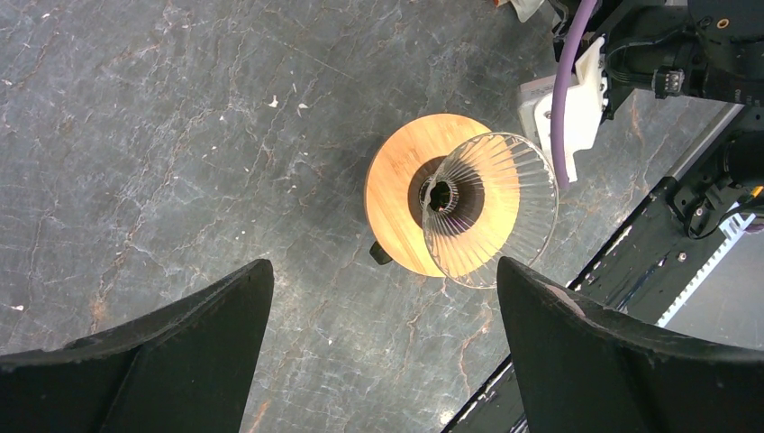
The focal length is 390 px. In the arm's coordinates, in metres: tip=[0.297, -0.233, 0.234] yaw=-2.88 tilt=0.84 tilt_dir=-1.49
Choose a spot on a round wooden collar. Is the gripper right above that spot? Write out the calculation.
Round wooden collar: at (412, 152)
Spot straight below the gripper: (338, 224)
Gap right in the picture ≈ 0.046 m
Gap up in the picture ≈ 0.057 m
Picture right, in the arm's axes = (cos(yaw), sin(yaw)) = (cos(-2.88), sin(-2.88)) = (-0.966, -0.259)
Picture up, in the arm's axes = (-sin(yaw), cos(yaw)) = (0.259, -0.966)
Move = gap right * picture right + gap up * picture up = 0.046 * (-0.966, -0.259) + 0.057 * (0.259, -0.966) = (-0.030, -0.067) m
Target = tip + move = (0.297, -0.233) + (-0.030, -0.067) = (0.267, -0.300) m
Length of the move = sqrt((-0.030)^2 + (-0.067)^2) = 0.073 m
Lined up (within 0.02 m)? 0.073 >= 0.02, so no
